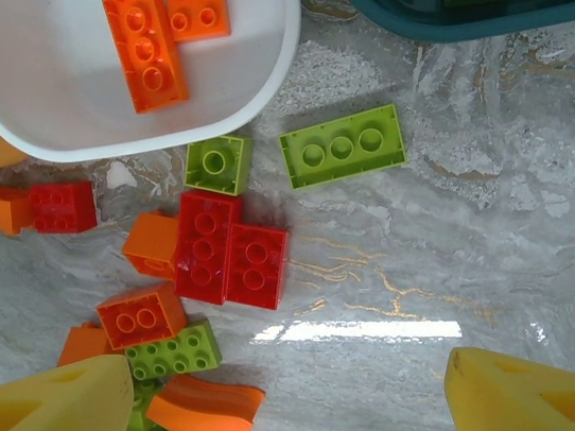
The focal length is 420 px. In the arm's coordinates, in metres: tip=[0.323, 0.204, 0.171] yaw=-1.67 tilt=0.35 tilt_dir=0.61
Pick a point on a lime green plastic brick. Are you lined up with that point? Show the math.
Lime green plastic brick: at (356, 144)
Where the gripper would land: (348, 228)
Gap right in the image ≈ 0.006 m
Gap up in the image ≈ 0.049 m
Image right, in the arm's axes = (cos(yaw), sin(yaw)) = (cos(-1.67), sin(-1.67)) = (-0.099, -0.995)
Image up, in the arm's axes = (-sin(yaw), cos(yaw)) = (0.995, -0.099)
Move = gap right * image right + gap up * image up = 0.006 * (-0.099, -0.995) + 0.049 * (0.995, -0.099) = (0.048, -0.011) m
Target = tip + move = (0.323, 0.204) + (0.048, -0.011) = (0.371, 0.193) m
Length of the move = sqrt(0.048^2 + (-0.011)^2) = 0.049 m
Lined up (within 0.02 m)? 0.049 >= 0.02, so no
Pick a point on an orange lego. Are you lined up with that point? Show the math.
Orange lego: at (135, 10)
Where the gripper would land: (348, 228)
Gap right in the image ≈ -0.111 m
Gap up in the image ≈ 0.124 m
Image right, in the arm's axes = (cos(yaw), sin(yaw)) = (cos(-1.67), sin(-1.67)) = (-0.099, -0.995)
Image up, in the arm's axes = (-sin(yaw), cos(yaw)) = (0.995, -0.099)
Move = gap right * image right + gap up * image up = -0.111 * (-0.099, -0.995) + 0.124 * (0.995, -0.099) = (0.134, 0.098) m
Target = tip + move = (0.323, 0.204) + (0.134, 0.098) = (0.457, 0.302) m
Length of the move = sqrt(0.134^2 + 0.098^2) = 0.166 m
Lined up (within 0.02 m)? 0.166 >= 0.02, so no
